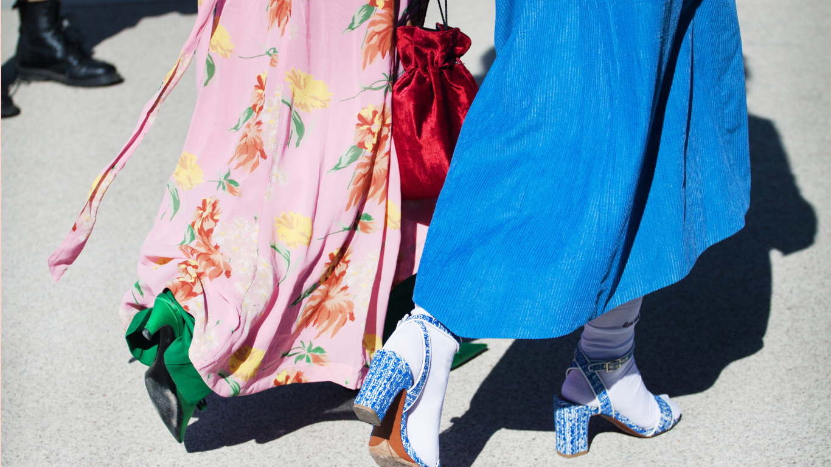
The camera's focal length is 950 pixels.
> Quick one: depth of the green satin heel at (168, 362)? In m, please. Digits only.
1.51
> How far does the camera sit from the blue tweed platform sandal at (395, 399)? In m, please. Digits only.
1.43
> the depth at the white sock at (621, 380)? In m, please. Digits only.
1.62
> Distance of the platform sandal block heel at (581, 414) from the lens? In m, please. Digits only.
1.63
> How far does the green satin heel at (168, 362) sit from the white sock at (621, 380)? In m, please. Digits only.
0.75
> Say the depth of the point at (181, 251). In m, please. Digits only.
1.58
> What is the depth value of the point at (389, 383)? In m, please. Digits only.
1.39
